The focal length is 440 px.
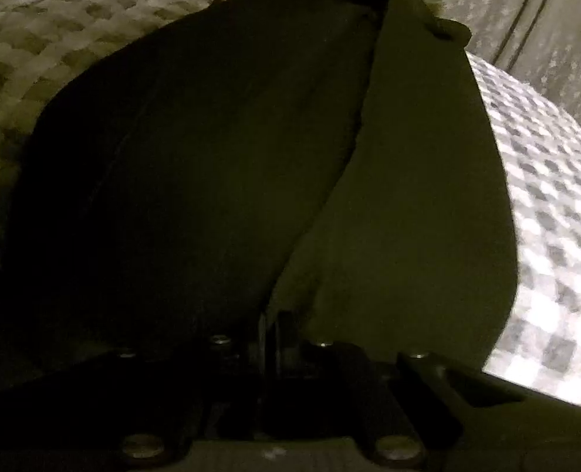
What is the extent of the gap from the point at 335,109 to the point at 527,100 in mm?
357

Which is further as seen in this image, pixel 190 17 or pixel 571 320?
pixel 190 17

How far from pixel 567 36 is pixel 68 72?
2093 mm

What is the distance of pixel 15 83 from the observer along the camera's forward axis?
0.176 m

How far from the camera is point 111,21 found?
23.6cm

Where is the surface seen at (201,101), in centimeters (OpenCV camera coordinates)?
(-4.2, -6.4, 19.8)

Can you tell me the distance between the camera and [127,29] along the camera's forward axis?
235mm

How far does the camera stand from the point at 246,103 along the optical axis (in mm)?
209

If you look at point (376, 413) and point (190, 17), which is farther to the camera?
point (190, 17)

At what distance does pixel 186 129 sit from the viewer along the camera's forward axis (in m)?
0.183

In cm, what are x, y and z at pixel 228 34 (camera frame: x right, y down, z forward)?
(-3.8, -12.7, 25.4)

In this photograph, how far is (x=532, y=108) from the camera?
446mm

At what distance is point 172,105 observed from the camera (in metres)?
0.189

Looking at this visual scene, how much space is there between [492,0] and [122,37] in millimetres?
1976

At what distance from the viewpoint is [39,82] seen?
0.180 metres

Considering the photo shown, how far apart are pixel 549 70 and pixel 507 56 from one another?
215 millimetres

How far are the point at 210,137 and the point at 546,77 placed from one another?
2054mm

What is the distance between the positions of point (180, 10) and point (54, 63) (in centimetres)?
12.7

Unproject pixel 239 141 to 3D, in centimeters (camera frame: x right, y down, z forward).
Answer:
(-2.3, -4.2, 19.0)

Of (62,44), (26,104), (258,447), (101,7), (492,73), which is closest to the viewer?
(258,447)

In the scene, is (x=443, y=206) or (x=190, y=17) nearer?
(x=443, y=206)

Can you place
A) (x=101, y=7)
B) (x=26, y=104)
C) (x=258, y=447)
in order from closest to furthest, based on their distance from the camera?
1. (x=258, y=447)
2. (x=26, y=104)
3. (x=101, y=7)
